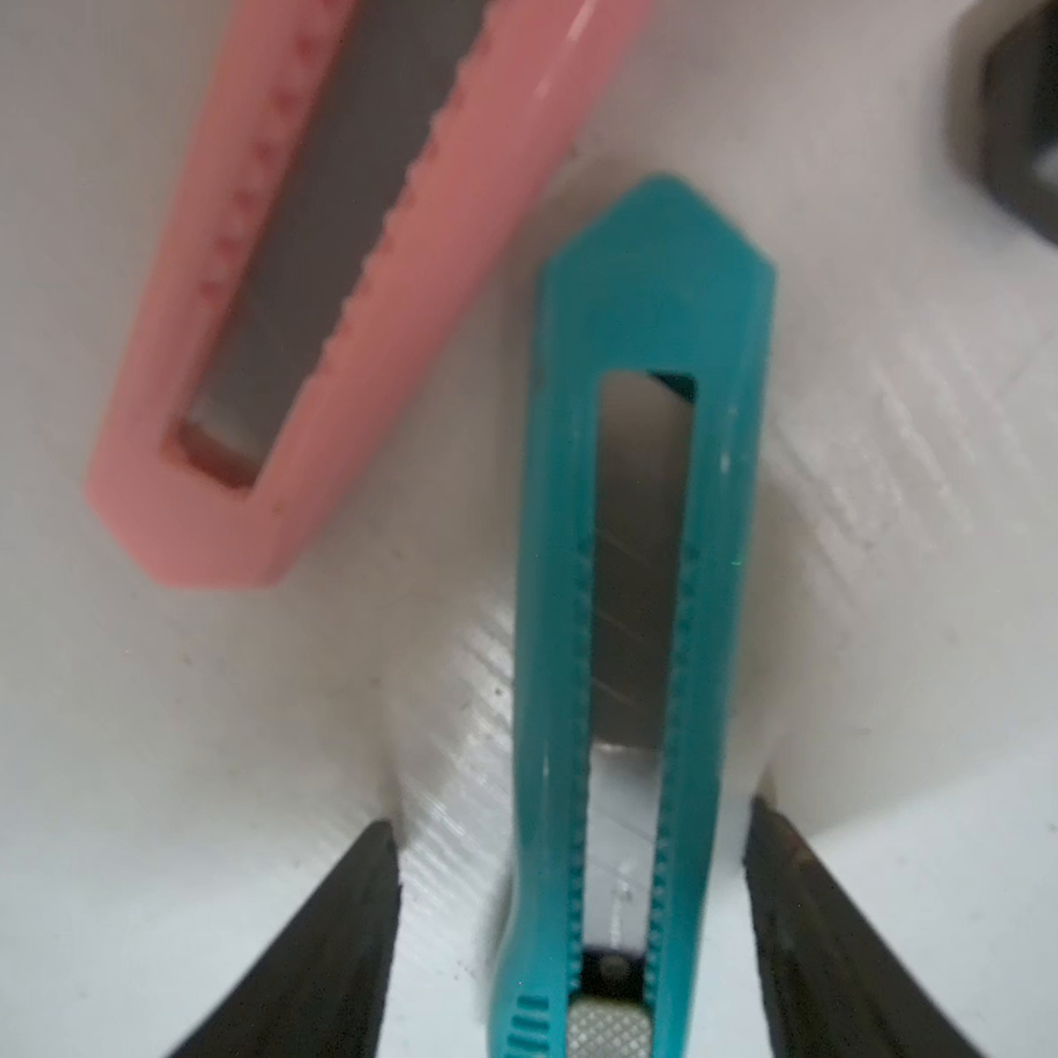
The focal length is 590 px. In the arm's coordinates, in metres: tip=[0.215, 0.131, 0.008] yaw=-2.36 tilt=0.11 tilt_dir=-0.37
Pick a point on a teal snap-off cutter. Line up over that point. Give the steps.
Teal snap-off cutter: at (660, 288)
Spot straight below the gripper: (558, 862)
Error right in the picture ≈ 0.010 m
Error up in the picture ≈ 0.081 m
Picture right, in the arm's axes = (cos(yaw), sin(yaw)) = (cos(-2.36), sin(-2.36)) = (-0.710, -0.704)
Picture up, in the arm's axes = (-sin(yaw), cos(yaw)) = (0.704, -0.710)
Move = error right × picture right + error up × picture up = 0.010 × (-0.710, -0.704) + 0.081 × (0.704, -0.710) = (0.050, -0.065) m
Target = tip + move = (0.215, 0.131) + (0.050, -0.065) = (0.265, 0.066) m
Length of the move = √(0.050² + (-0.065)²) = 0.082 m
Lined up already (within 0.02 m)? 0.082 ≥ 0.02, so no
